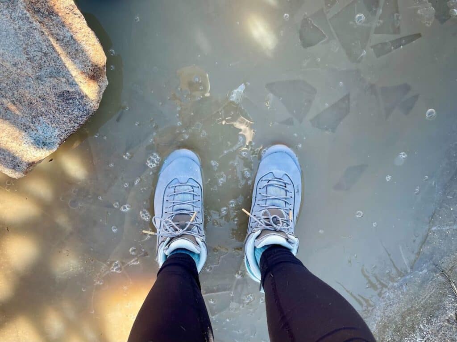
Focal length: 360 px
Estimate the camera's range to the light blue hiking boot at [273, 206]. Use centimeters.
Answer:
71.5
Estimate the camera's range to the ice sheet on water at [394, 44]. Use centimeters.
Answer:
69.9
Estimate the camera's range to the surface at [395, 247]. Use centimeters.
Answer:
76.1
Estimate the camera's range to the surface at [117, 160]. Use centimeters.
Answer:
71.4
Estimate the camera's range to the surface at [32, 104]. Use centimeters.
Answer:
60.2
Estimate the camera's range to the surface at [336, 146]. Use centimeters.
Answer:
72.7
